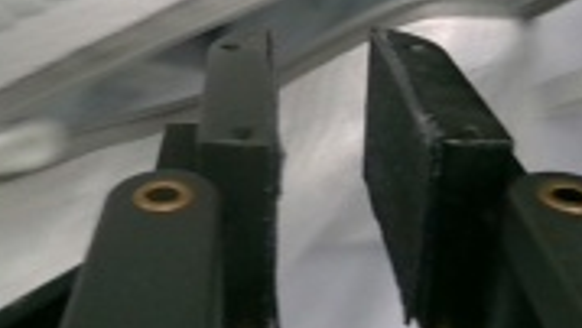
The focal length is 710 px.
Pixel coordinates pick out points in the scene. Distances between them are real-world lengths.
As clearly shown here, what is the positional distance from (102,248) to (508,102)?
8.55 inches

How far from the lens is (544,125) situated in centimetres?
25.8

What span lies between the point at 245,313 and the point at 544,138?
0.199 m

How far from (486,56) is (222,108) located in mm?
199

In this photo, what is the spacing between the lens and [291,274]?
20.2cm

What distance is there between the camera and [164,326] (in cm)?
5.5

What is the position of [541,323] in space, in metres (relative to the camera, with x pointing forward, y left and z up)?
(0.065, -0.022, -0.014)

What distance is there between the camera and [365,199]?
0.717 ft

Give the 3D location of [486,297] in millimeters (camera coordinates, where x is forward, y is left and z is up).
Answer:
(82, -22, -15)

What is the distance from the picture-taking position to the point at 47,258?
173 mm

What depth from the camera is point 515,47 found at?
26.9 cm

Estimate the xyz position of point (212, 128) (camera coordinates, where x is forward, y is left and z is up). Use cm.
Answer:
(7.8, 0.9, 0.4)

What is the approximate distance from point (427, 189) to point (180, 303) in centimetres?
3.3

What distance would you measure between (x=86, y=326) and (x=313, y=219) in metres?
0.158

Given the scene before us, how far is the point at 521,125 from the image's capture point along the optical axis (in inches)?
9.99

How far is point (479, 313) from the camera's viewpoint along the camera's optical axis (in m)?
0.084

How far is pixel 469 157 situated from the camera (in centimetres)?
7.6
